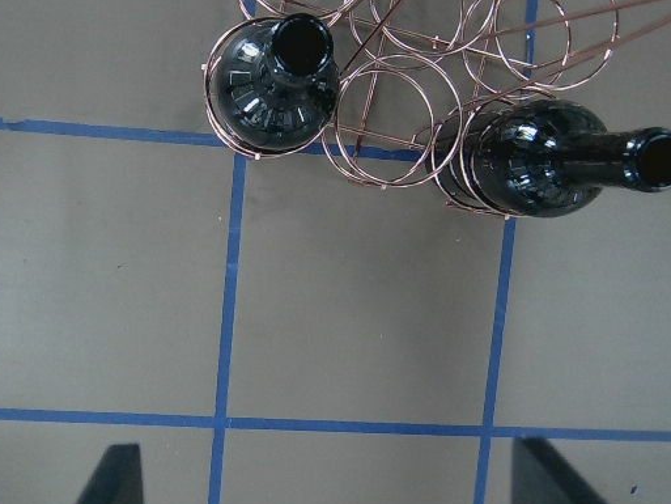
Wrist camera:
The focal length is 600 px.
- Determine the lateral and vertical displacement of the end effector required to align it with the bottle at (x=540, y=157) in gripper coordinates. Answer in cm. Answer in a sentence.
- The sideways and vertical offset from the gripper's axis to the bottle at (x=540, y=157) is 13.7 cm right and 8.2 cm up.
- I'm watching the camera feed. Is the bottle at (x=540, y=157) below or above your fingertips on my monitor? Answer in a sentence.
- The bottle at (x=540, y=157) appears above the fingertips in the image.
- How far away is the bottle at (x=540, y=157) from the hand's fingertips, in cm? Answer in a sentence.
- From the fingertips, the distance to the bottle at (x=540, y=157) comes to 24.9 cm.
